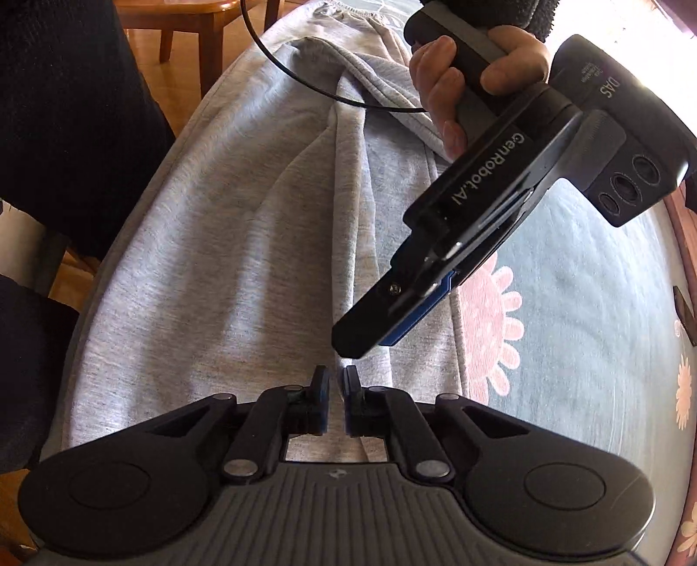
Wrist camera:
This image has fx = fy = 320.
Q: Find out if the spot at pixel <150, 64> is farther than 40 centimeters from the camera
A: Yep.
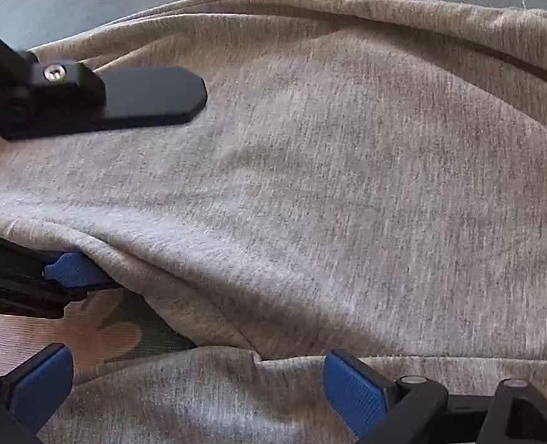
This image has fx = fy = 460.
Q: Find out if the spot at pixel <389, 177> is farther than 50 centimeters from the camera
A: Nope.
